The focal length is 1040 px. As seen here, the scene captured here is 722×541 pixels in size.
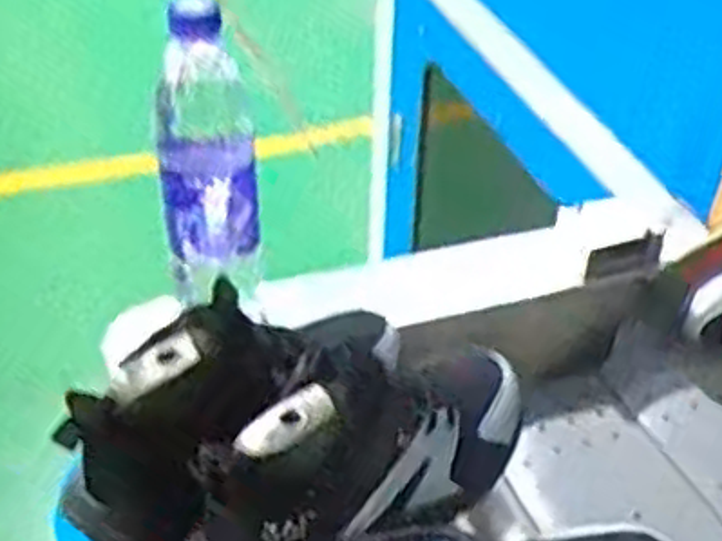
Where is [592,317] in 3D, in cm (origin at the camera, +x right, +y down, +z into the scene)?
(19.6, 3.9, 87.1)

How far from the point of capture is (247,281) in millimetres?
778

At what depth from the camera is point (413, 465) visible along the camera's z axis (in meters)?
0.617

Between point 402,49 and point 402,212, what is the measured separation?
0.262 metres

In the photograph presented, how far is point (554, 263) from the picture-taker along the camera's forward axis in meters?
0.857

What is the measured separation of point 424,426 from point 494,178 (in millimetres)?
1011

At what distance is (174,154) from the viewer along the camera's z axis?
0.709 m

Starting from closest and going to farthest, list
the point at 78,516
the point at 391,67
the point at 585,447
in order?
1. the point at 78,516
2. the point at 585,447
3. the point at 391,67

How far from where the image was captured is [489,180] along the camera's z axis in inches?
62.60

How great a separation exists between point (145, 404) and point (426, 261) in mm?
329

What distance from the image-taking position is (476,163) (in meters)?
1.582

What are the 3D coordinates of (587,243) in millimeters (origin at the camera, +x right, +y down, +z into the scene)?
(185, -22, 849)

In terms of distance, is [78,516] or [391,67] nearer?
[78,516]

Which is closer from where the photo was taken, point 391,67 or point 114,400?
point 114,400

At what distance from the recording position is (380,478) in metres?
0.596

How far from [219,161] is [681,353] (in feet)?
1.355

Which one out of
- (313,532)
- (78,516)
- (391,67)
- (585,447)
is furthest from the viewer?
(391,67)

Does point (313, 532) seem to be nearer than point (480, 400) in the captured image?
Yes

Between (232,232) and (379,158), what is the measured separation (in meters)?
1.035

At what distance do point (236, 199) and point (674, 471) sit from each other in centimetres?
38.3

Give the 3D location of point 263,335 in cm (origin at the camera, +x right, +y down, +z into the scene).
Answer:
(-6.0, 4.0, 64.2)

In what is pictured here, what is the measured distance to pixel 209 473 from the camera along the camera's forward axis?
1.814 feet

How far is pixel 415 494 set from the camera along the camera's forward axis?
62.5cm
